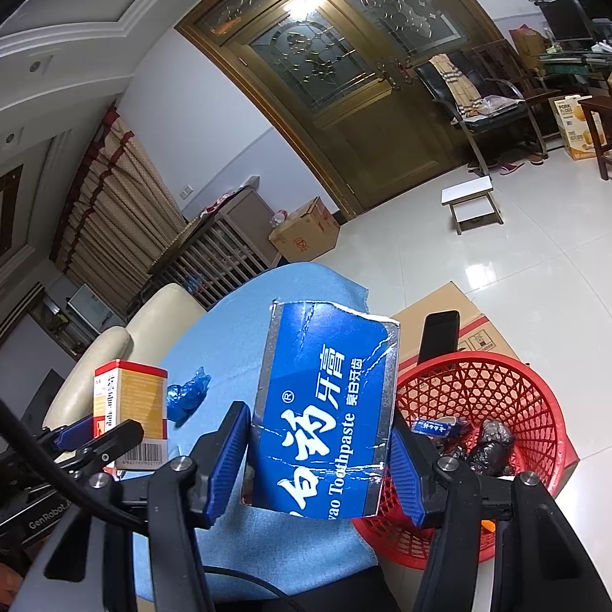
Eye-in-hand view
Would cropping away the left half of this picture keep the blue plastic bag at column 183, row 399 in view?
No
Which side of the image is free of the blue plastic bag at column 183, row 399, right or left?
Right
